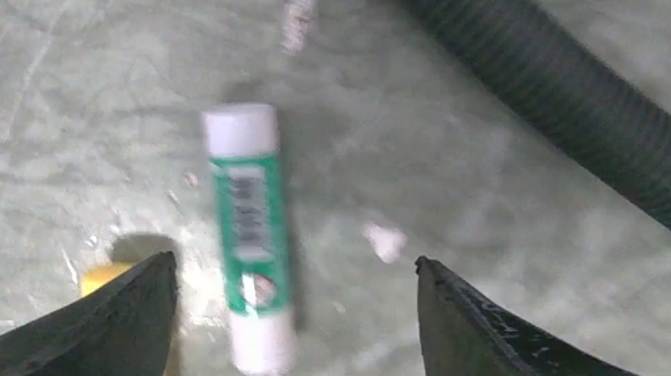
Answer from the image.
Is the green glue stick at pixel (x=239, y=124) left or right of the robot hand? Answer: Confirmed: left.
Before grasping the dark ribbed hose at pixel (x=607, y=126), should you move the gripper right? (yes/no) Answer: Yes.
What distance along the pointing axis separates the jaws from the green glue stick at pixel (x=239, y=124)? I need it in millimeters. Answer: 38 mm or so.
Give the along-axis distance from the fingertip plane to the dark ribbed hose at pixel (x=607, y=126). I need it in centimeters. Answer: 3.3 cm.
